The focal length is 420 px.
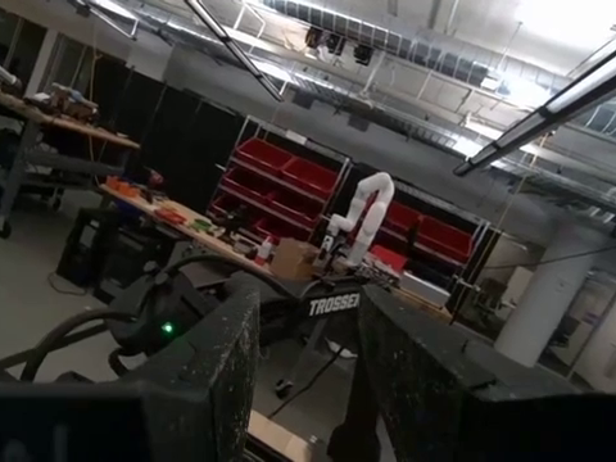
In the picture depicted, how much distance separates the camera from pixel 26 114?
292.3 centimetres

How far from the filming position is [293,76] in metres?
4.76

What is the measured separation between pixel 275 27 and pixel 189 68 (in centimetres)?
121.8

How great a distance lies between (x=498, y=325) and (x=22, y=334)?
4.75 metres

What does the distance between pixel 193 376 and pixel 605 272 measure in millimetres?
5921

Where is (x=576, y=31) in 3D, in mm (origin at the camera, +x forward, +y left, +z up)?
(2999, -1841, 1373)

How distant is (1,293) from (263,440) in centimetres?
238.2

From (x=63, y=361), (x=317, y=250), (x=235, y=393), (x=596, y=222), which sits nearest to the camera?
(x=235, y=393)

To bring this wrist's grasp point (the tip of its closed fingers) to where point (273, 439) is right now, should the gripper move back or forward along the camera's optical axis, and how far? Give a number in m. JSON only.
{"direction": "forward", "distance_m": 0.726}

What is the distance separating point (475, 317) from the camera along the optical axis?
16.387ft

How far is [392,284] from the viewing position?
276.6 cm

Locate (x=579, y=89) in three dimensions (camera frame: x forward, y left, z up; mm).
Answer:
(2325, -1442, 757)

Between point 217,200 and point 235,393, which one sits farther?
point 217,200

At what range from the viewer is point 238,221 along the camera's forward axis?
3384mm

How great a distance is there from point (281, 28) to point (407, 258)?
2.81m

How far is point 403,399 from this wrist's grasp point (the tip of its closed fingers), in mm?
35

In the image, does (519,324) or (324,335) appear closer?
(324,335)

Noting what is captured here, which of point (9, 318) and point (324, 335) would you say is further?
point (324, 335)

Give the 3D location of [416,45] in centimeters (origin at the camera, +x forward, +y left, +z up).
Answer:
(358.7, -90.6, 156.5)

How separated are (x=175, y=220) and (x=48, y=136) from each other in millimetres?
1535

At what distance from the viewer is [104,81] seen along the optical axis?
4567 mm

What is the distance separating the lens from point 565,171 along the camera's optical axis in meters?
4.22

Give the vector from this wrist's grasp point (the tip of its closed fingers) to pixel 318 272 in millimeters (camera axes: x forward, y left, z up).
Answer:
(2684, -65, -259)

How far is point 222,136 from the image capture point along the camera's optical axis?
4561 mm

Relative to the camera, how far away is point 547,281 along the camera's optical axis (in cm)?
487.7

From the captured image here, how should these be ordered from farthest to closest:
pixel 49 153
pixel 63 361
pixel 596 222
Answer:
pixel 596 222, pixel 49 153, pixel 63 361

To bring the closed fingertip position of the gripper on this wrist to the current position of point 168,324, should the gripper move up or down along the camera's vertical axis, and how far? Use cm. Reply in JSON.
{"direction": "down", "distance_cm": 5.6}
